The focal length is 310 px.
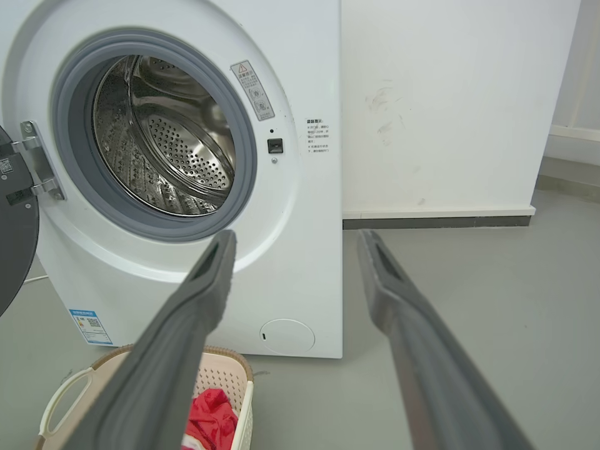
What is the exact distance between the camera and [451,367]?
0.065 meters

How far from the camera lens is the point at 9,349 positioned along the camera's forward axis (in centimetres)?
76.9

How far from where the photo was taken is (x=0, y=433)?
573 millimetres

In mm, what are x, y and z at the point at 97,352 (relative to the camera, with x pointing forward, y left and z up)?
(745, 505, -319)

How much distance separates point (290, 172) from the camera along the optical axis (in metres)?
0.479

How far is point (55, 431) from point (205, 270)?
0.569m

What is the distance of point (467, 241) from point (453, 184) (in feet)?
0.659

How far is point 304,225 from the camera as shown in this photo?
506 mm

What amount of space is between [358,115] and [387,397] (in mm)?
786

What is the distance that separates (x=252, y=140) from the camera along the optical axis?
46.7 centimetres

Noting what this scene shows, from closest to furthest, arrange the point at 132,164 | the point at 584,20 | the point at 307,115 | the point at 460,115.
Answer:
the point at 307,115 < the point at 132,164 < the point at 460,115 < the point at 584,20

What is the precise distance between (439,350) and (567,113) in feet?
5.935

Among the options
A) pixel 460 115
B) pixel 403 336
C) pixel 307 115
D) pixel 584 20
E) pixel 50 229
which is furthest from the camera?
pixel 584 20

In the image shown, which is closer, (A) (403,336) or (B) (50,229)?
(A) (403,336)

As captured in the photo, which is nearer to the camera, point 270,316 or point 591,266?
point 270,316

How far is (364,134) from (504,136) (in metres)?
0.441

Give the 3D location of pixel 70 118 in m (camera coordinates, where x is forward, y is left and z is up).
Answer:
(0.482, 0.375, 0.175)

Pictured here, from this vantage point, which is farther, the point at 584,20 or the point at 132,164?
the point at 584,20

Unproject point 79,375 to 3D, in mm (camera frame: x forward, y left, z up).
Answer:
(500, 374, -255)

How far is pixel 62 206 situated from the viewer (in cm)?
55.4

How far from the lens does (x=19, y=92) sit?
0.458 meters

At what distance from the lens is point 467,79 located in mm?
913

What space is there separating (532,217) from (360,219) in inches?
25.59
